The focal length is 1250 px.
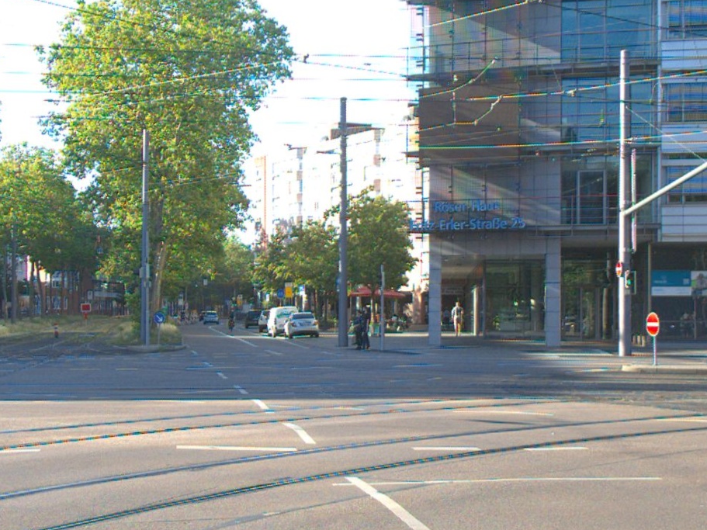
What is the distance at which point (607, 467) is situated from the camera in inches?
505

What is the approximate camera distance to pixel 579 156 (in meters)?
55.1

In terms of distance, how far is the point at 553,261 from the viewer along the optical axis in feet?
180

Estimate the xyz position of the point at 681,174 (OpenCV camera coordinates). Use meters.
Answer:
(13.50, -3.55, 52.87)

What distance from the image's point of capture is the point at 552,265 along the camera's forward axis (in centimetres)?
5495

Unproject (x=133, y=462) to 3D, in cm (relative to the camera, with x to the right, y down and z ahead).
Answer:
(-231, 198, 1294)

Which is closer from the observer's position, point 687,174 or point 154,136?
point 687,174

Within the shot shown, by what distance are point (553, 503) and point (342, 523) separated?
2.04 meters

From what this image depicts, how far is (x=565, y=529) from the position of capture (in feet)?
30.2

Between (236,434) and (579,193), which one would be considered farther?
(579,193)

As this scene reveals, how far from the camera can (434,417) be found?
18663 mm

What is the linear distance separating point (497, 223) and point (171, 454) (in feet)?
136

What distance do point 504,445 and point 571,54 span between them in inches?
1611

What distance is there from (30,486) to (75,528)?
222 cm

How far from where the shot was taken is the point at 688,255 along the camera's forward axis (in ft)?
180

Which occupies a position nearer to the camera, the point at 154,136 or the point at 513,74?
the point at 513,74

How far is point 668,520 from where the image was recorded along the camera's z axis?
379 inches

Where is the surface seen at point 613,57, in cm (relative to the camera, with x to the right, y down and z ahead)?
(1085, -830, 5362)

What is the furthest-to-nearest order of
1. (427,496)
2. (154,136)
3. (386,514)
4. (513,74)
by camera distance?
(154,136) > (513,74) > (427,496) > (386,514)

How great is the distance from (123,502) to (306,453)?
4.19m

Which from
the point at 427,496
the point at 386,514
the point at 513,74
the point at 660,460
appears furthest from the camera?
the point at 513,74

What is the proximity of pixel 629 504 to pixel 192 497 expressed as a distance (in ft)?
12.0

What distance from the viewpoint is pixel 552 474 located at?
12.2 m
